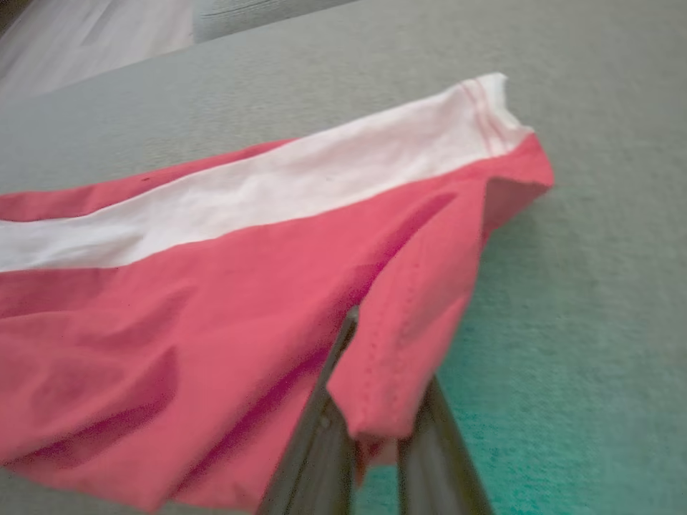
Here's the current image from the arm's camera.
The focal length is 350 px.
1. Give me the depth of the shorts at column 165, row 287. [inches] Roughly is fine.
Approximately 6 inches.
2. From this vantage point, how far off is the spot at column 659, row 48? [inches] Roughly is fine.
Approximately 7 inches.
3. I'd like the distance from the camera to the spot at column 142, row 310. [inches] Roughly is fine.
Approximately 6 inches.
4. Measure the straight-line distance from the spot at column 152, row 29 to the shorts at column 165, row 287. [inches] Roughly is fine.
Approximately 63 inches.
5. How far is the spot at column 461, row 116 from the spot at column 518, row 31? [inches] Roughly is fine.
Approximately 4 inches.
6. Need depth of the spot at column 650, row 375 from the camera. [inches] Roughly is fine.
Approximately 4 inches.
